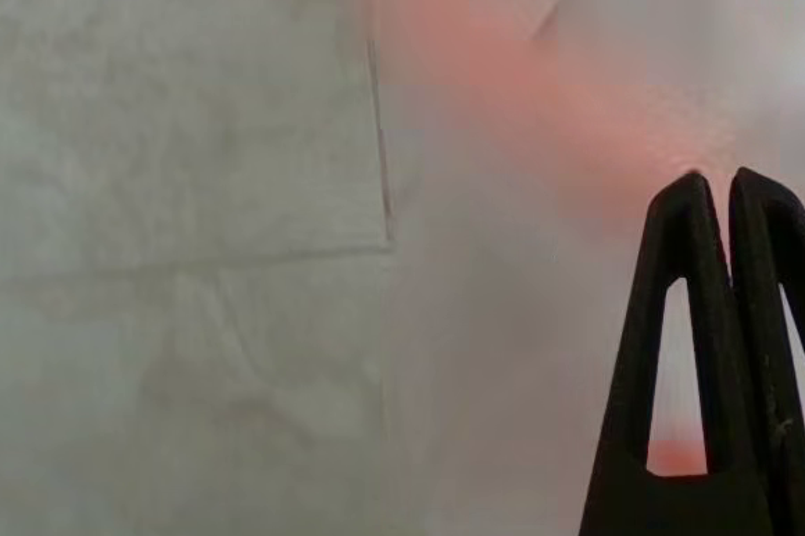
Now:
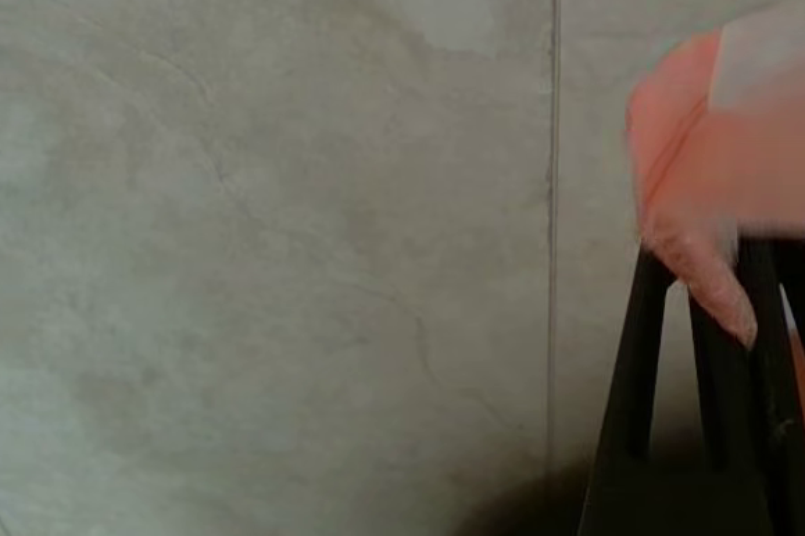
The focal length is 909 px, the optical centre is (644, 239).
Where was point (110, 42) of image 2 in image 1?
[68, 462]
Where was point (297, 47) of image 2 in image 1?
[212, 448]
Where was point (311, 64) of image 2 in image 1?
[223, 459]
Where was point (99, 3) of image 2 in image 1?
[62, 434]
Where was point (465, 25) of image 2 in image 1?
[340, 415]
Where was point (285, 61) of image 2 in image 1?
[202, 459]
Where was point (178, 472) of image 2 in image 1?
out of view
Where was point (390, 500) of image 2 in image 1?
out of view
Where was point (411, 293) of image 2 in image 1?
out of view
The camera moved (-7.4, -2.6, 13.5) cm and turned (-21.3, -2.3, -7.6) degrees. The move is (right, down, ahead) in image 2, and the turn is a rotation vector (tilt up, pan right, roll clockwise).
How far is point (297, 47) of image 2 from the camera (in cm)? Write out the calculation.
Match in image 1: (212, 448)
Lens distortion: small
Without the rotation = (212, 448) rotated by (21.3, 2.3, 7.6) degrees = (257, 50)
Parallax in x = 257 - 297 = -40 px
Pixels from centre = 257 - 644 = -387 px
Depth = (focal length · move right - pixels from centre · move ahead) / parallax = (909 · (-7.4) - (-387) · 13.5) / (-40) = (-6726.6 - (-5224.5)) / (-40) = -1502.1 / (-40) = 37.6 cm
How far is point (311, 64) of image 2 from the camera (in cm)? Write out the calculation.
Match in image 1: (223, 459)
Lens distortion: small
Without the rotation = (223, 459) rotated by (21.3, 2.3, 7.6) degrees = (268, 62)
Parallax in x = 268 - 311 = -43 px
Pixels from centre = 268 - 644 = -376 px
Depth = (focal length · move right - pixels from centre · move ahead) / parallax = (909 · (-7.4) - (-376) · 13.5) / (-43) = (-6726.6 - (-5076)) / (-43) = -1650.6 / (-43) = 38.4 cm
